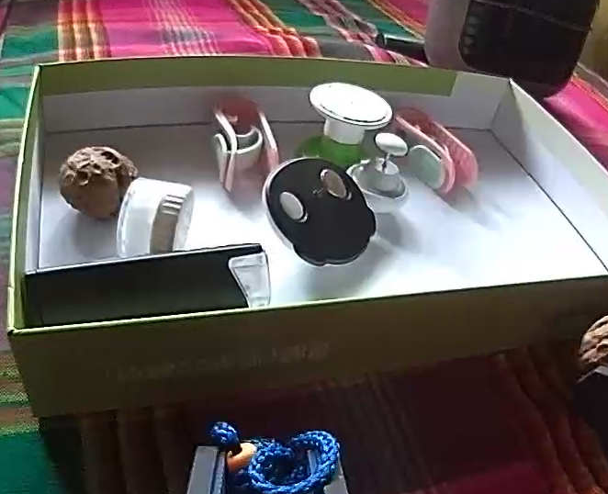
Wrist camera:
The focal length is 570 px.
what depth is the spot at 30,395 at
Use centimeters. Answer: 12.6 cm, roughly.
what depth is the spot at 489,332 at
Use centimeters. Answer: 17.3 cm, roughly.
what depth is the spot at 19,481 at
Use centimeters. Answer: 12.1 cm, roughly.
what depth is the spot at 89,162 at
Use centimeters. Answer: 18.0 cm, roughly.
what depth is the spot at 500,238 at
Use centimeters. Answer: 23.7 cm, roughly.
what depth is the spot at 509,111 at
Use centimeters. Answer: 29.5 cm, roughly.
